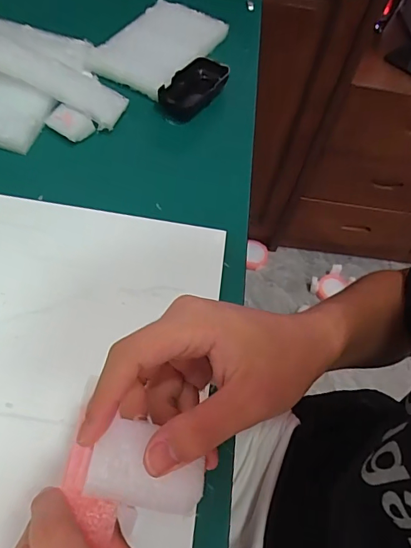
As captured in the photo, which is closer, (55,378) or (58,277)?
(55,378)

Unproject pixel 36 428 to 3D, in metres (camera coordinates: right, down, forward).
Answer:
(-0.125, 0.114, 0.323)

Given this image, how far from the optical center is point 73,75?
52.2 centimetres

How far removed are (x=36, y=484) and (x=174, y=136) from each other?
412 millimetres

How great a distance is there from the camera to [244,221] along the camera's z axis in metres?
0.548

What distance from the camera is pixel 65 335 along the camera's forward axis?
1.202ft

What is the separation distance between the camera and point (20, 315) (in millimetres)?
371

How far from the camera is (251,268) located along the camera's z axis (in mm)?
1416

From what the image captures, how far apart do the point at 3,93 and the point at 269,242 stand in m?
1.052

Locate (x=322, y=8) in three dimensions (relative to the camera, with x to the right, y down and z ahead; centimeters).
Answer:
(22.2, -50.7, 84.2)

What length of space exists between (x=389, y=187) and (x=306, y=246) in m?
0.330

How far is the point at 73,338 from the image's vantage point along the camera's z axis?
36.6 cm

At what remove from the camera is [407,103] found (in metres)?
0.990

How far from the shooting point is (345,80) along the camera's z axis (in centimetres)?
93.2

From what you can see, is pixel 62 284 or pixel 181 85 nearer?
pixel 62 284

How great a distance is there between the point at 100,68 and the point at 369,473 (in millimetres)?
553

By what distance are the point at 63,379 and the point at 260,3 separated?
0.728 metres

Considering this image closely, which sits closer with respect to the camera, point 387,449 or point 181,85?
point 387,449

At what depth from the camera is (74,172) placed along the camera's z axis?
513mm

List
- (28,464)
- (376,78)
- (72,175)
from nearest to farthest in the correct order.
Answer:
(28,464) → (72,175) → (376,78)

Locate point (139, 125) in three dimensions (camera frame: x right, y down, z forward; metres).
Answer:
(-0.081, -0.182, 0.538)

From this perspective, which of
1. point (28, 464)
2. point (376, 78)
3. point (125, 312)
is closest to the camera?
point (28, 464)

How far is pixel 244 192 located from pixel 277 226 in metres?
0.831
